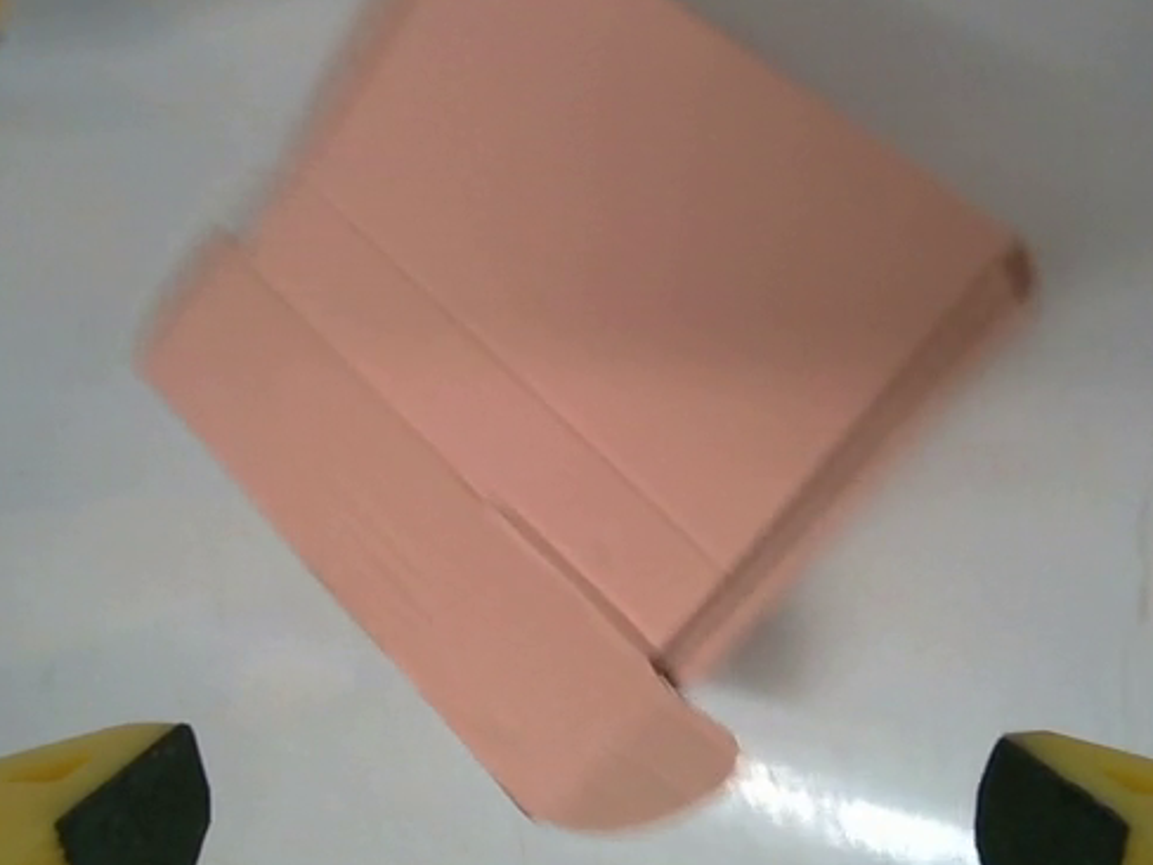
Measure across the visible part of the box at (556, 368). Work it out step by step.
Real size ≈ 14.1 cm
Opposite edges: (378, 644), (757, 59)
Size in pixels = √((757 - 378)² + (644 - 59)²) = 697 px
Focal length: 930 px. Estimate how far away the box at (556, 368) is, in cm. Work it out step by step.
Distance = focal length · real size / size in pixels = 930 · 14.1 / 697 = 18.8 cm
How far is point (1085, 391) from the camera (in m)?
0.187
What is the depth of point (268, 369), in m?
0.219
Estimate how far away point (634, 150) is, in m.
0.184
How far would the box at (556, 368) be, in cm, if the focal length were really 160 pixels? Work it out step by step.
Distance = focal length · real size / size in pixels = 160 · 14.1 / 697 = 3.2 cm
